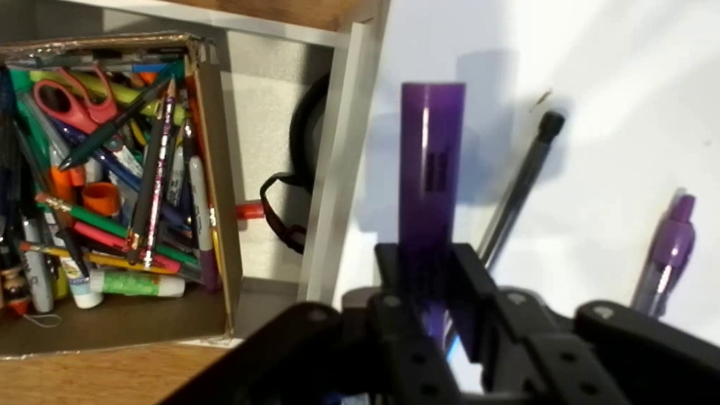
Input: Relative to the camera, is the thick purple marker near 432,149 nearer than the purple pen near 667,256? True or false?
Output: true
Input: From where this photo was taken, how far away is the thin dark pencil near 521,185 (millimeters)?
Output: Roughly 212 millimeters from the viewpoint.
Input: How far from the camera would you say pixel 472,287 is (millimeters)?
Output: That's 142 millimeters.
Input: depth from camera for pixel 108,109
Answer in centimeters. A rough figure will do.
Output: Around 40 centimeters.
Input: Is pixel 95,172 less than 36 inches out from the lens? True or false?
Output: true
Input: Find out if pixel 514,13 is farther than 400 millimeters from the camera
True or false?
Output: false
